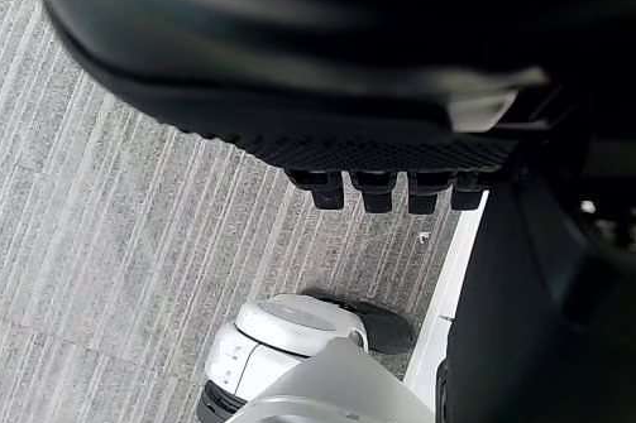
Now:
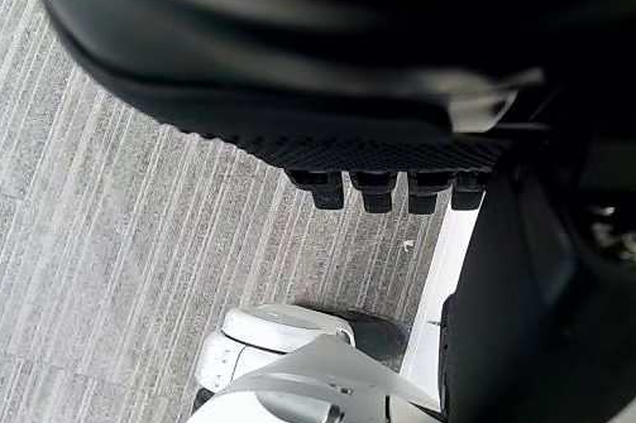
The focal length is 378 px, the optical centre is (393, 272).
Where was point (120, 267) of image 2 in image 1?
[134, 244]
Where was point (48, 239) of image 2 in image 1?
[64, 213]
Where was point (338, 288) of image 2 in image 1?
[350, 277]
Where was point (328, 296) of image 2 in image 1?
[340, 284]
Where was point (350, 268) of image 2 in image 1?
[364, 257]
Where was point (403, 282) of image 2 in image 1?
[417, 274]
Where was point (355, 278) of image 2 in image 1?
[368, 268]
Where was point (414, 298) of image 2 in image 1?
[427, 291]
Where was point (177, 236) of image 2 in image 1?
[191, 217]
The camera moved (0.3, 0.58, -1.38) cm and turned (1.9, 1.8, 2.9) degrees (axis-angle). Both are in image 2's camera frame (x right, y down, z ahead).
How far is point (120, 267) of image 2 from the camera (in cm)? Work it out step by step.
In image 1: (134, 244)
Lens distortion: small
Without the rotation = (134, 244) rotated by (-1.9, -1.8, -2.9) degrees = (116, 270)
Disparity in x = 116 − 120 = -4 px, too small to triangulate
Depth by eye ≈ 59.1 cm
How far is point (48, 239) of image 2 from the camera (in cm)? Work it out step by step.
In image 1: (64, 213)
Lens distortion: small
Without the rotation = (64, 213) rotated by (-1.9, -1.8, -2.9) degrees = (42, 242)
Disparity in x = 42 − 48 = -6 px, too small to triangulate
Depth by eye ≈ 58.5 cm
